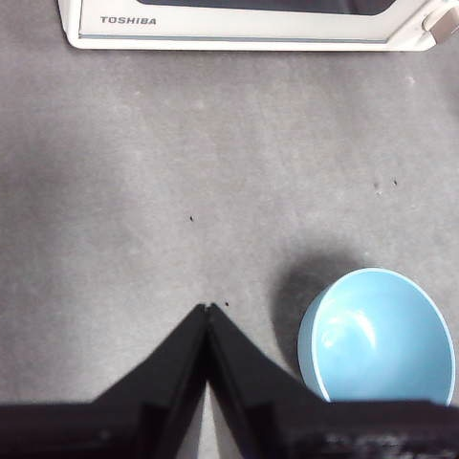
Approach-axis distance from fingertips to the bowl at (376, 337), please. 20.8 cm.
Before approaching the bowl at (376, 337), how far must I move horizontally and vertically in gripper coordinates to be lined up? Right 14.2 cm; down 14.2 cm.
